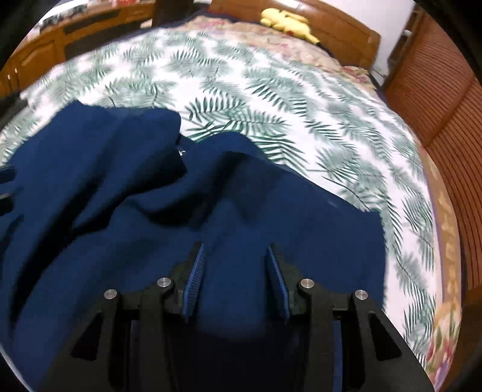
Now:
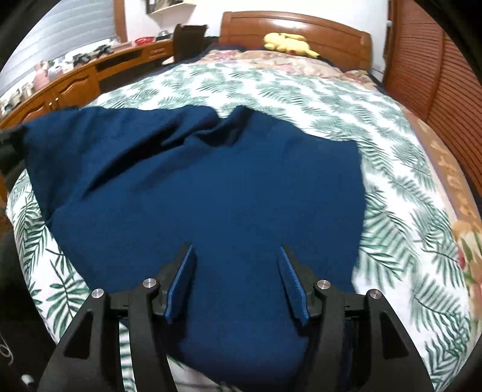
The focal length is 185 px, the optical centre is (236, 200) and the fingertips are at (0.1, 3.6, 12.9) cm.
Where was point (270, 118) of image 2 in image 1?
[271, 165]
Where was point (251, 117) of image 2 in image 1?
[242, 164]
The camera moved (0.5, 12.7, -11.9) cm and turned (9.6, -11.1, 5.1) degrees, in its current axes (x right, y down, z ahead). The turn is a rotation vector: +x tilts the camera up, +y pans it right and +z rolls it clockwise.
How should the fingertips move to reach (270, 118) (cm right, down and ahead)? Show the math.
In image 1: (271, 165)
Lens distortion: too large to triangulate
Depth by eye ≈ 27.6 cm
Right of the camera ≈ 5.5 cm
Down from the camera ≈ -13.3 cm
Offset = (right, down, depth) - fingertips = (5.5, -13.3, 27.6) - (0.1, 3.6, 12.9) = (5.4, -16.9, 14.7) cm
Between the fingers? no
